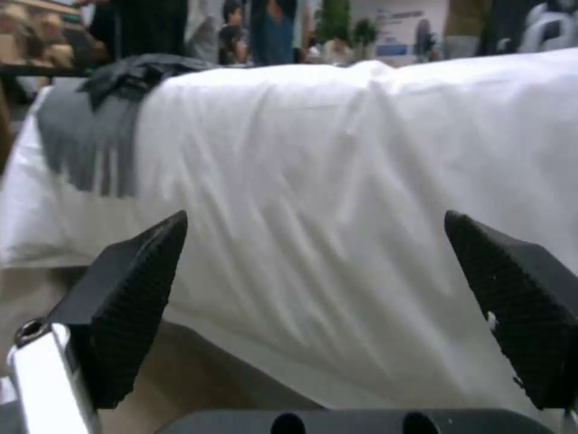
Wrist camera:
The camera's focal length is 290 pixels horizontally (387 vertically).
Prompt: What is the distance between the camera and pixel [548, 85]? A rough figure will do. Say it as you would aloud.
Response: Twenty-two centimetres

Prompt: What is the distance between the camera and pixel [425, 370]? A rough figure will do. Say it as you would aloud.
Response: Twenty-eight centimetres

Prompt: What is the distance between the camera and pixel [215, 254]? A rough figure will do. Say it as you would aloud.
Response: Forty-one centimetres

